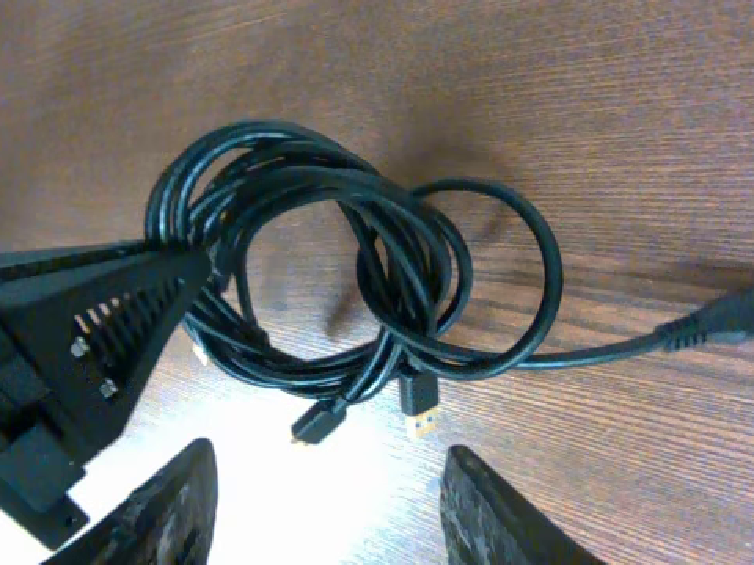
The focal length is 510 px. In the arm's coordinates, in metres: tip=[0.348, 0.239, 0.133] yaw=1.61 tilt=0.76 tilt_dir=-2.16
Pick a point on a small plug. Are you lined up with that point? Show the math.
Small plug: pixel (322, 418)
Going straight down, the gripper lands at: (524, 375)
Error right in the image ~ -0.077 m
Error up in the image ~ -0.025 m
Image right, in the arm's axes = (cos(yaw), sin(yaw)) = (cos(1.61), sin(1.61)) = (-0.039, 0.999)
Image up, in the arm's axes = (-sin(yaw), cos(yaw)) = (-0.999, -0.039)
Move = error right * image right + error up * image up = -0.077 * (-0.039, 0.999) + (-0.025) * (-0.999, -0.039) = (0.028, -0.076) m
Target = tip + move = (0.348, 0.239) + (0.028, -0.076) = (0.376, 0.163) m
Length of the move = sqrt(0.028**2 + (-0.076)**2) = 0.081 m
Lined up (within 0.02 m)? 0.081 >= 0.02, so no
